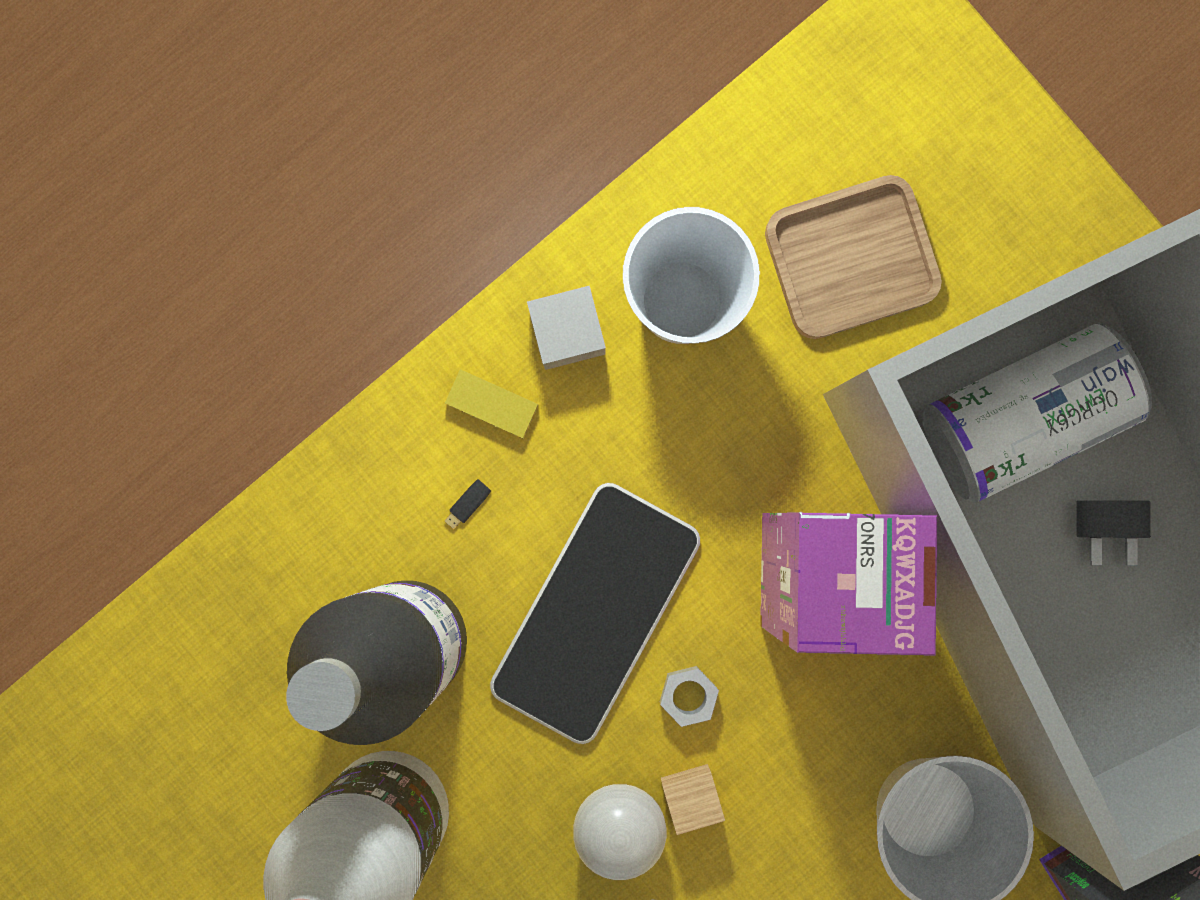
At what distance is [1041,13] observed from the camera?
1.91 m

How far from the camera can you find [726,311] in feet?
3.14

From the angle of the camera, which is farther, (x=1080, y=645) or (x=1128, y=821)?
(x=1080, y=645)

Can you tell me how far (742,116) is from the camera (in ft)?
3.29

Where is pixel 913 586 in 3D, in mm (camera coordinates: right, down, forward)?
(159, 69, 801)

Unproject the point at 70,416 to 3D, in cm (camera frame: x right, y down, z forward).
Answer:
(-63.7, -4.0, 189.3)

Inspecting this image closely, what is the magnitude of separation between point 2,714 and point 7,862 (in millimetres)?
92

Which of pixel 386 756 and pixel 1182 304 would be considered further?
pixel 386 756

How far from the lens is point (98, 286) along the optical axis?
6.233ft

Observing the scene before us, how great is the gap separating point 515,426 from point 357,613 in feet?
0.75

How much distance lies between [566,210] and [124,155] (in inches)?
21.23

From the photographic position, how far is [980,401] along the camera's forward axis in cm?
93.4

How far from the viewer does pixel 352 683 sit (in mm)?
689

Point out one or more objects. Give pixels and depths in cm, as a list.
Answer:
- plug (467,503): 98.7 cm
- can (1037,412): 92.5 cm

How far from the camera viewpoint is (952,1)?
100.5 centimetres

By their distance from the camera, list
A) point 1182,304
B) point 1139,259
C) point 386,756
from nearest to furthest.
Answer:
point 1139,259 → point 1182,304 → point 386,756

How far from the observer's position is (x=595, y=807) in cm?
94.0

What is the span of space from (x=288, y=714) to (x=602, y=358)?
29.8cm
